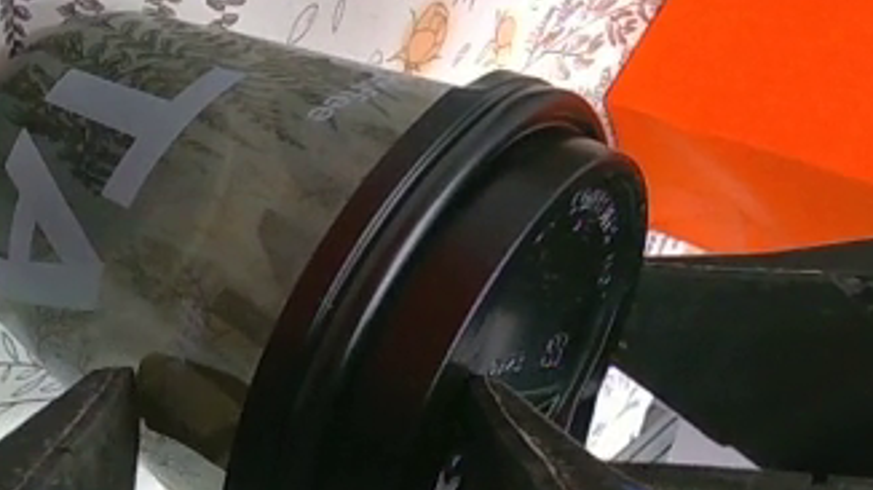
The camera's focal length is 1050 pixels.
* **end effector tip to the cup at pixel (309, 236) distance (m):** 0.026
